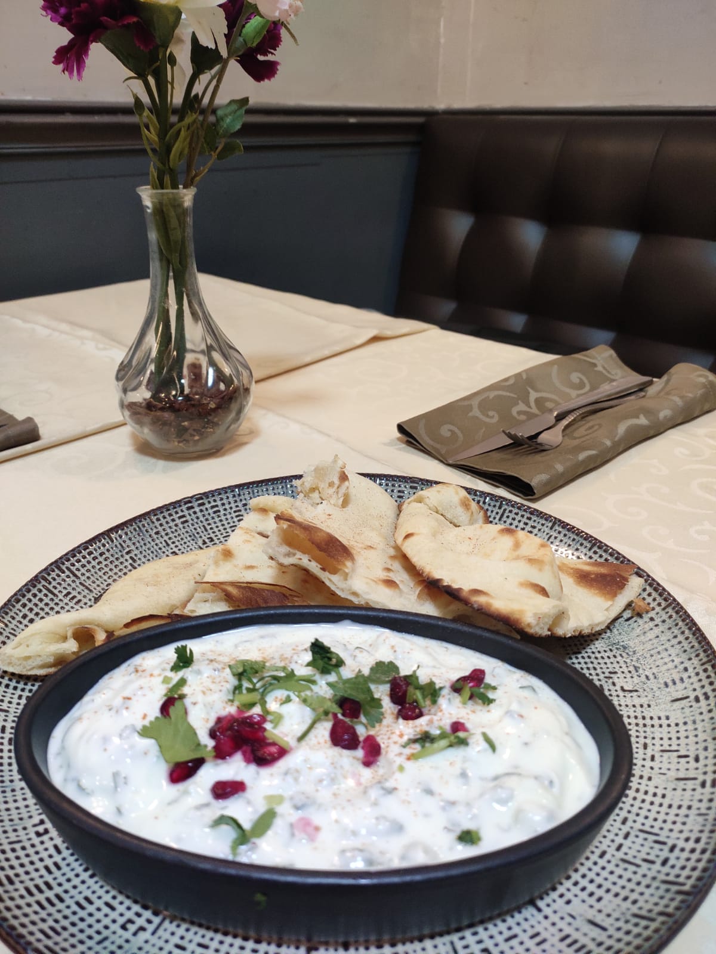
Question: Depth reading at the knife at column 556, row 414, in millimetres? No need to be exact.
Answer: 757 mm.

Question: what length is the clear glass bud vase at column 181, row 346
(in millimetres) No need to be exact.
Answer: 163 mm.

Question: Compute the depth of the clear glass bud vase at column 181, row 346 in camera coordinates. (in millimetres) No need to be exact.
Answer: 704 mm.

